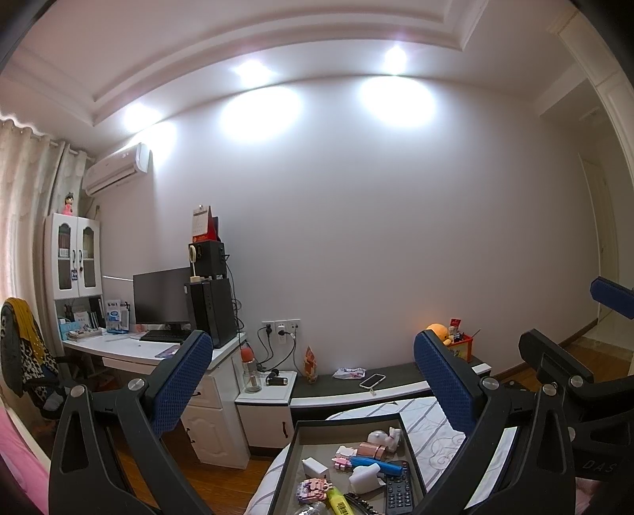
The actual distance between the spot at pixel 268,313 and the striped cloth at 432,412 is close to 116 centimetres.
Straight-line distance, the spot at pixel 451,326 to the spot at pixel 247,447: 146 centimetres.
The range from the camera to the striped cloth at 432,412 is 46 centimetres.
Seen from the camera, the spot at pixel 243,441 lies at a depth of 106 centimetres.
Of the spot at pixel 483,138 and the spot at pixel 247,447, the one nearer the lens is the spot at pixel 247,447.
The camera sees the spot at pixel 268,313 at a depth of 148 centimetres.
